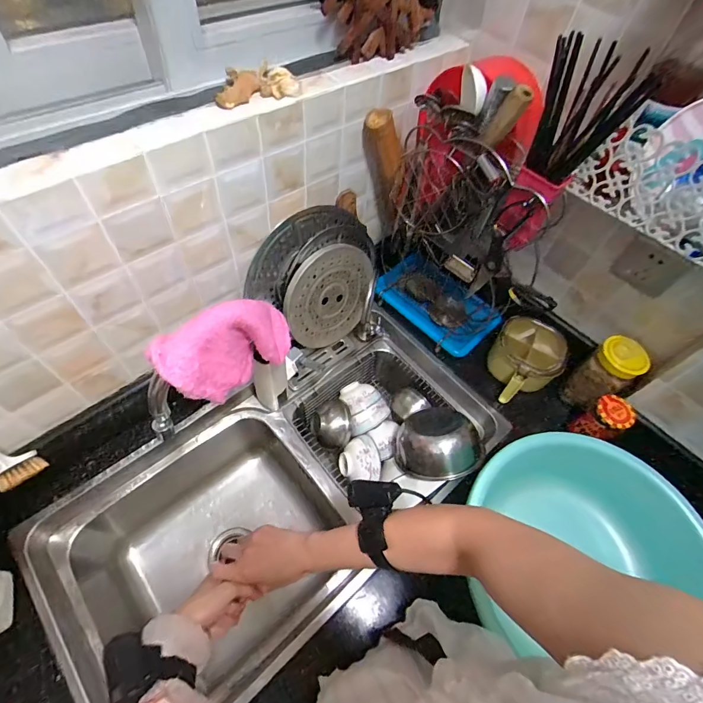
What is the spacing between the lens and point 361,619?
1.984 ft

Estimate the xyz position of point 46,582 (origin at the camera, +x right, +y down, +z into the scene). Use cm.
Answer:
(-46.4, 35.2, 59.6)

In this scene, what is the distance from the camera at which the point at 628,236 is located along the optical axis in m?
0.626

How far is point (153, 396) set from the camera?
0.483 m

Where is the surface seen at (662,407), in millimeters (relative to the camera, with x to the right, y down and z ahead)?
(553, 100, 696)

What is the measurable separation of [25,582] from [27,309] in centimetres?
42.0

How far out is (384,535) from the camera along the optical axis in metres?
0.479

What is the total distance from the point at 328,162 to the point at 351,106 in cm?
8.6

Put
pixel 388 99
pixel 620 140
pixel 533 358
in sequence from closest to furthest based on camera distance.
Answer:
pixel 620 140 → pixel 388 99 → pixel 533 358

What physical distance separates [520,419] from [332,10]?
78.2 centimetres

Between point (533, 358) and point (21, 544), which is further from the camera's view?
point (533, 358)

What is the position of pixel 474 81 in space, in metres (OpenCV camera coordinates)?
(0.171, -0.376, 0.545)

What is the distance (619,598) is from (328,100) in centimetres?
63.8

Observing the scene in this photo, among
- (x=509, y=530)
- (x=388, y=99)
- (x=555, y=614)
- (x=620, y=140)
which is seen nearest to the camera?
(x=555, y=614)

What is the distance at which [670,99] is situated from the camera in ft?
1.516

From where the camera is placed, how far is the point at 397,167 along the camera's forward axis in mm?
674

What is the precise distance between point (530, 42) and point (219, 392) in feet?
2.281

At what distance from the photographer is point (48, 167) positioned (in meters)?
0.407

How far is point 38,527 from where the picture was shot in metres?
0.632

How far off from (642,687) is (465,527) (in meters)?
0.220

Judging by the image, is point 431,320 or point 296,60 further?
point 431,320

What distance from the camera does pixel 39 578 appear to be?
1.951 feet

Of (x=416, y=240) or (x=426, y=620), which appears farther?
(x=416, y=240)
